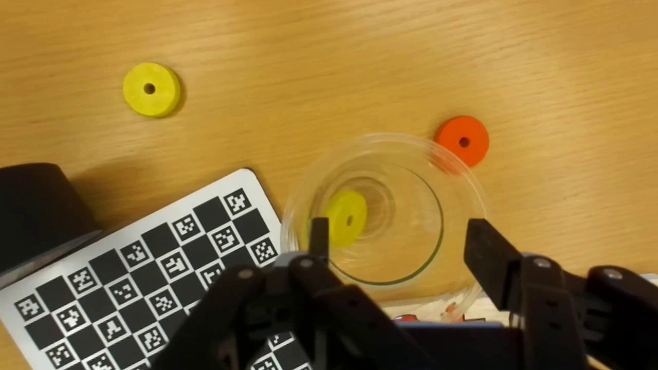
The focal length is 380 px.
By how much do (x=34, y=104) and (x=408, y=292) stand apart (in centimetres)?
29.7

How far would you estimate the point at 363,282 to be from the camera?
0.27 meters

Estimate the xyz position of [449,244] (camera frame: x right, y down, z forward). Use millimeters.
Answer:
(85, 41, 269)

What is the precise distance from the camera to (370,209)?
0.873 ft

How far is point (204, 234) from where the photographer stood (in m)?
0.27

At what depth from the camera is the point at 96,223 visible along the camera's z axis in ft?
0.81

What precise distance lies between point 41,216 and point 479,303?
27.9 cm

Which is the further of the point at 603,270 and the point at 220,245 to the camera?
the point at 220,245

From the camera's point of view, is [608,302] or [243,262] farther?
[243,262]

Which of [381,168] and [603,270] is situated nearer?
[603,270]

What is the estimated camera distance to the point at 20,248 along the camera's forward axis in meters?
0.18

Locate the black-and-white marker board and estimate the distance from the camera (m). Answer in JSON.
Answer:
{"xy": [154, 256], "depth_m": 0.265}

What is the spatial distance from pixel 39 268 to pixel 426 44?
0.31 m

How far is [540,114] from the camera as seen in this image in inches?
10.64

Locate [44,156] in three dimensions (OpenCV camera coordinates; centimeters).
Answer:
(-20.3, -2.2, 26.8)

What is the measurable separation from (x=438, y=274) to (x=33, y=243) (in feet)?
0.81

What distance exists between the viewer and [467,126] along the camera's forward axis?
261 millimetres

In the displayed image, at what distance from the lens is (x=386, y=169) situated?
259mm
